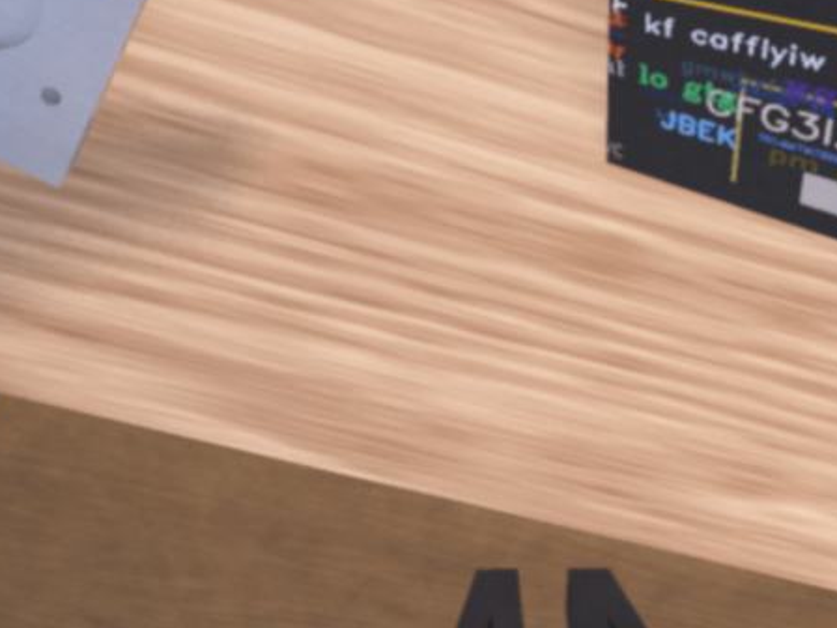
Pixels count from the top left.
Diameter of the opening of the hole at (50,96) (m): 0.006
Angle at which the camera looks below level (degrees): 53
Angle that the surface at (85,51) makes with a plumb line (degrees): 90
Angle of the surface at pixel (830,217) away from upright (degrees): 46
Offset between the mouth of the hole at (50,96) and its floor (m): 0.004
